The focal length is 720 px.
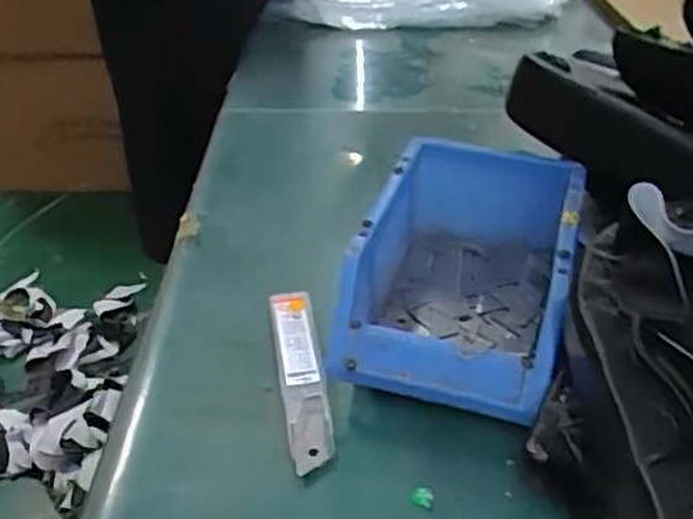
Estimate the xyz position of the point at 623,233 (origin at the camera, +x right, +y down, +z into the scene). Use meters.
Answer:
(0.126, -0.012, 0.323)

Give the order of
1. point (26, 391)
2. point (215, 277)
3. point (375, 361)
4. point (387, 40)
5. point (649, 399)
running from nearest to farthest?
1. point (649, 399)
2. point (375, 361)
3. point (215, 277)
4. point (387, 40)
5. point (26, 391)

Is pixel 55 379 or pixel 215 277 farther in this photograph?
pixel 55 379

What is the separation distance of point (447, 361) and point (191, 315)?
0.178 m

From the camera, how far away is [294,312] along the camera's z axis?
1.467 ft

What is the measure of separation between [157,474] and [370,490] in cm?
11.0

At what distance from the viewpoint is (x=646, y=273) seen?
30.4 cm

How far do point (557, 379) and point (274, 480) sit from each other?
0.493 ft

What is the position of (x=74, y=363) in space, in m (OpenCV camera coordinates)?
(-0.517, 0.198, 1.396)

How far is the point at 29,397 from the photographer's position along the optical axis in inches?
53.08

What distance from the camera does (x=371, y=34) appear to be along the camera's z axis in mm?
871

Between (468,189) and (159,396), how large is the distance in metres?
0.237

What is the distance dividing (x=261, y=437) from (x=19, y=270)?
1.422 metres

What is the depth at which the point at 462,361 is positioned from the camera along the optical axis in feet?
1.235

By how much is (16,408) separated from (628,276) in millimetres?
1264

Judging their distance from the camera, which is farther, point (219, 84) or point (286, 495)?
point (219, 84)

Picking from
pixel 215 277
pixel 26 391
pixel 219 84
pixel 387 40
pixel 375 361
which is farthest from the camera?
pixel 26 391

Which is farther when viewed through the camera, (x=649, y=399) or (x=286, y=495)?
(x=286, y=495)

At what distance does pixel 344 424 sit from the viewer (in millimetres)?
393

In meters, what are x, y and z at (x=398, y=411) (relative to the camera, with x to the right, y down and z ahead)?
(0.028, 0.082, 0.388)

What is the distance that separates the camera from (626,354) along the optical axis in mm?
281

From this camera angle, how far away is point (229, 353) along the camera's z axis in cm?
44.2

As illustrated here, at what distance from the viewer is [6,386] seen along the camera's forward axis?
1.369 meters
